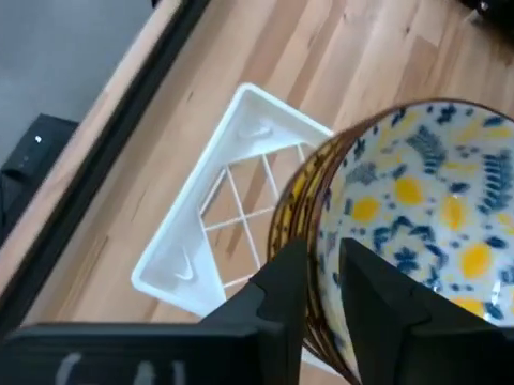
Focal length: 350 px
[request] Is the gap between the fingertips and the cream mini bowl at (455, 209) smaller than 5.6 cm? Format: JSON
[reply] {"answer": false}
